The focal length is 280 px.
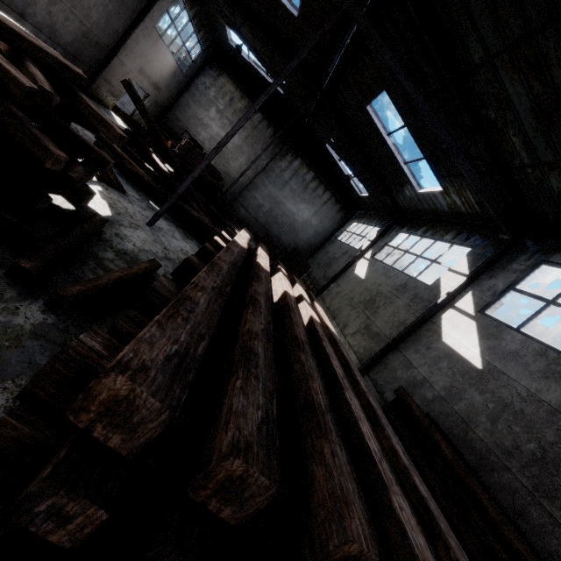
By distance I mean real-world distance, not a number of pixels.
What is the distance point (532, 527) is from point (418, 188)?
12.0m

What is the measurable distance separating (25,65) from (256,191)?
19677 millimetres

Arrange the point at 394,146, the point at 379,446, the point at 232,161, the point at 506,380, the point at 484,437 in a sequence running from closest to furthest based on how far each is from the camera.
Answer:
1. the point at 379,446
2. the point at 484,437
3. the point at 506,380
4. the point at 394,146
5. the point at 232,161

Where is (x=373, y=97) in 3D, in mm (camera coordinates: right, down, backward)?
(3643, -7132, -10945)

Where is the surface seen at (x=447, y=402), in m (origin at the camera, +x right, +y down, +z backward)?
(3.95, 2.89, -6.63)

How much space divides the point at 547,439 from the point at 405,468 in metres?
4.73

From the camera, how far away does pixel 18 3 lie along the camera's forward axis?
8.99 meters

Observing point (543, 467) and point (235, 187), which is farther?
point (235, 187)

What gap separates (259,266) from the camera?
3785 millimetres

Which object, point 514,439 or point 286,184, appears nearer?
point 514,439

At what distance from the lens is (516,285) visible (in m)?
7.58

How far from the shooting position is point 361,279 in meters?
14.5

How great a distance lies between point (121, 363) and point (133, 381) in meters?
0.07

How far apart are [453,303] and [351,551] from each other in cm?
915

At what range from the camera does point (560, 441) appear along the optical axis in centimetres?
475

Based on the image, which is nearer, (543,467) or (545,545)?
(545,545)

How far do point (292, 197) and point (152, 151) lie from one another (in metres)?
13.7

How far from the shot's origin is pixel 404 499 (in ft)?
5.61

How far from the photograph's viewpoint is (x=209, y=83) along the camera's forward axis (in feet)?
68.0

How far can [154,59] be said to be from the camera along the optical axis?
15.9 m

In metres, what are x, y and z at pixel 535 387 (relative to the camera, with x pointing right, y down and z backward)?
(5.05, 2.11, -5.57)

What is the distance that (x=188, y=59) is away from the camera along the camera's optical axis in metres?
33.7

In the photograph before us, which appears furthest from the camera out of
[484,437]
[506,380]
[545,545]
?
[506,380]
